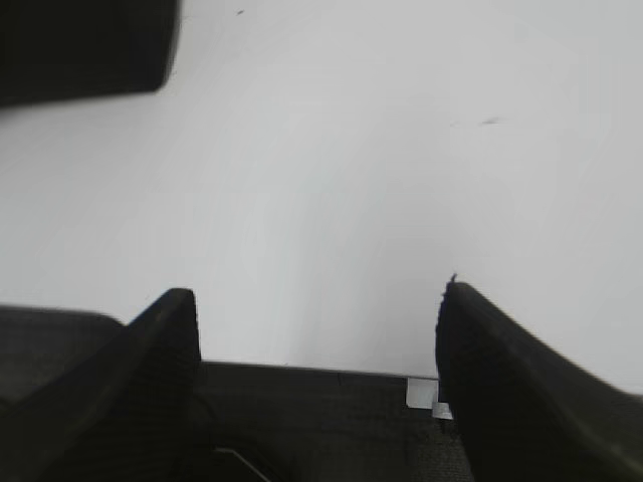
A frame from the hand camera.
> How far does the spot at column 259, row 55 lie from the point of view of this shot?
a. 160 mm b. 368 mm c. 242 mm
b
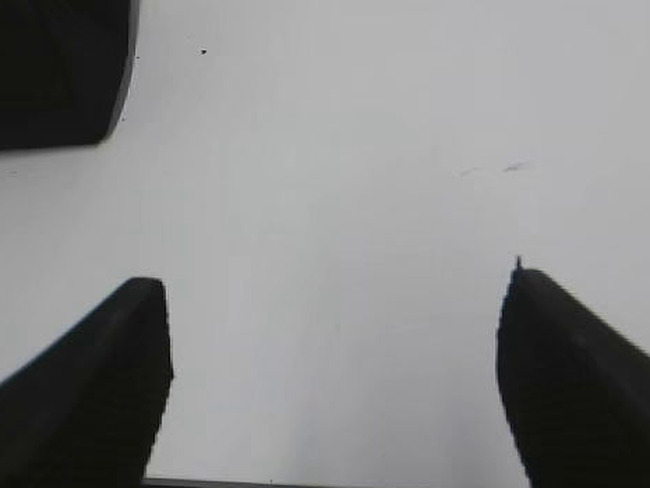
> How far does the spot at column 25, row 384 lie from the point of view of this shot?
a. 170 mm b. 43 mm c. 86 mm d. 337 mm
c
